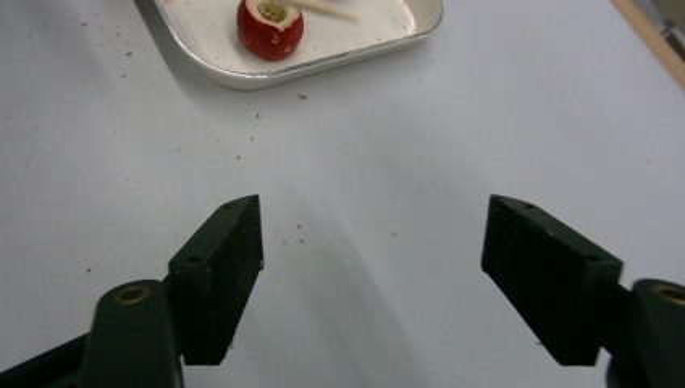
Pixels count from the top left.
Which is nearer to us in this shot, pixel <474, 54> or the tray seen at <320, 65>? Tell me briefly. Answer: It's the tray seen at <320, 65>.
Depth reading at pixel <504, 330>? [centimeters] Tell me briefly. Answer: Close to 16.4 cm.
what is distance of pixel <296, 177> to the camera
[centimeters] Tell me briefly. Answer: Roughly 15.7 cm.
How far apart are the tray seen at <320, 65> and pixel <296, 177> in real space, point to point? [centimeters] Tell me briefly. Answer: I'd say 5.2 cm.
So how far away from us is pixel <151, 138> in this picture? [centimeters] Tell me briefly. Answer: Around 14.3 cm.
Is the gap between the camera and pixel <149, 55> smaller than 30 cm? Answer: yes
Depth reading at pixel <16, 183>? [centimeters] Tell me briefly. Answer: I'd estimate 12.2 cm.
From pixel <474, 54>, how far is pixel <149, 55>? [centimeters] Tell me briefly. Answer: Looks like 18.8 cm.
